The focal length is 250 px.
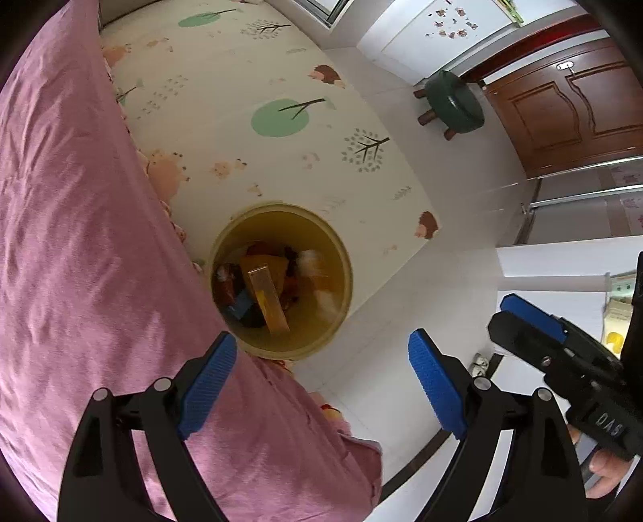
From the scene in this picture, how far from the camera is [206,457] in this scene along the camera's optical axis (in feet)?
0.480

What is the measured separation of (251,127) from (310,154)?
217 millimetres

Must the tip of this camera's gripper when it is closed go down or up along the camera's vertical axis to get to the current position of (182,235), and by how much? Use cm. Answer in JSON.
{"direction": "up", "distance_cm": 11.2}

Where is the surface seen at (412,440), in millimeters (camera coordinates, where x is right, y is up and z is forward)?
(441, -845, 942)

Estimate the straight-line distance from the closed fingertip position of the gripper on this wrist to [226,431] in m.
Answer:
0.130

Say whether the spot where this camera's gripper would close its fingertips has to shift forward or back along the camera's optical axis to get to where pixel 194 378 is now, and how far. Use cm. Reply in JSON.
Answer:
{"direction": "back", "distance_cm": 5.5}

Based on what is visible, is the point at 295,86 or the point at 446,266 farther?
the point at 446,266

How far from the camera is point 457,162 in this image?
108.4 cm

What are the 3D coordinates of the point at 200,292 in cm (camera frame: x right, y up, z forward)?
(-14.2, -2.8, 26.4)

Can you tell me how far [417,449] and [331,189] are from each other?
4.251 feet

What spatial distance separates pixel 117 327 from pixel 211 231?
54.0cm

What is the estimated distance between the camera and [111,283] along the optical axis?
140 mm

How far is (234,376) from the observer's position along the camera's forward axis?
20.0cm

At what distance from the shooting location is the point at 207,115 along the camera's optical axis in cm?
61.9

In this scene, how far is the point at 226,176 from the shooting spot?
25.65 inches

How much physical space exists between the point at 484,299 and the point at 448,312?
0.346m

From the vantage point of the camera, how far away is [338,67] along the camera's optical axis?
0.826 metres

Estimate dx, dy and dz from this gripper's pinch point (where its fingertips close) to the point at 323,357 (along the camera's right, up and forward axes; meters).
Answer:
(0.005, -0.255, 0.638)

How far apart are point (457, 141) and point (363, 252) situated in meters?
0.954

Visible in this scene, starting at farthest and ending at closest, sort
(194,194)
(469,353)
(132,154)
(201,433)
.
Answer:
(469,353) > (194,194) > (132,154) > (201,433)

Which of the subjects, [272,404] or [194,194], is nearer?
[272,404]

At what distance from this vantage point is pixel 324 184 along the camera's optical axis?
77.3 centimetres

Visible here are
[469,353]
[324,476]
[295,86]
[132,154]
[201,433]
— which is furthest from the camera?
[469,353]

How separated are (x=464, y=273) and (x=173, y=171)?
4.117ft

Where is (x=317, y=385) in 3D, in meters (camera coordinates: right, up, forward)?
(-0.017, -0.389, 0.757)

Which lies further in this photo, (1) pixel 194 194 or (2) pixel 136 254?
(1) pixel 194 194

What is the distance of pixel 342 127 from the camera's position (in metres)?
0.805
